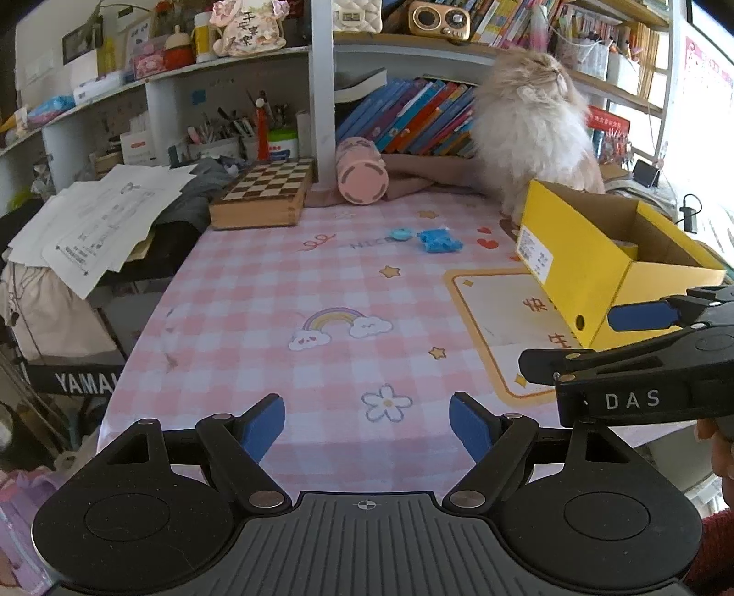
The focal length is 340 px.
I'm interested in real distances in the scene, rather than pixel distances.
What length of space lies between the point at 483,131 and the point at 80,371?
1146mm

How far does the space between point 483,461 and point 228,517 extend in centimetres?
5.7

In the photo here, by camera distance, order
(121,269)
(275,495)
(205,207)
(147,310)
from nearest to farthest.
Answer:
1. (275,495)
2. (121,269)
3. (205,207)
4. (147,310)

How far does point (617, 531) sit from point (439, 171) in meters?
0.692

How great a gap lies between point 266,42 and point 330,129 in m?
0.236

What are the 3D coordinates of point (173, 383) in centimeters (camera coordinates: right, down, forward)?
(-18.4, 6.3, 28.0)

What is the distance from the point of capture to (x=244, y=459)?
73 mm

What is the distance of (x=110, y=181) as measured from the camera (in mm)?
549

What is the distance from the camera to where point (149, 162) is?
677mm

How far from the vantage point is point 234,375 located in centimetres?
29.3

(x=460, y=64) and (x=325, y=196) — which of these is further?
(x=460, y=64)

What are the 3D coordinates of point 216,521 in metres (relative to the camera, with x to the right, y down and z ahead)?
(-0.028, 0.038, 0.050)

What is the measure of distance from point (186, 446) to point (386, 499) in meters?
0.059

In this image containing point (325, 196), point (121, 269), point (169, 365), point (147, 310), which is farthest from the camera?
point (147, 310)

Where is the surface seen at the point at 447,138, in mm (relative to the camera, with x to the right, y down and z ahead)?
(187, -427, 727)

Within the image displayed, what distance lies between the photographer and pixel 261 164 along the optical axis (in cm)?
67.1

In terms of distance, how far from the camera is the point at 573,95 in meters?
0.388

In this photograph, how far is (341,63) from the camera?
0.740m

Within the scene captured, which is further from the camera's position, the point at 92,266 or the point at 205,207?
the point at 205,207

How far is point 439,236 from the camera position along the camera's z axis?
45.8 cm

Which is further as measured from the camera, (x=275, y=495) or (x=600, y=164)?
(x=600, y=164)

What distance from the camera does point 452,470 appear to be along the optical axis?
0.762ft
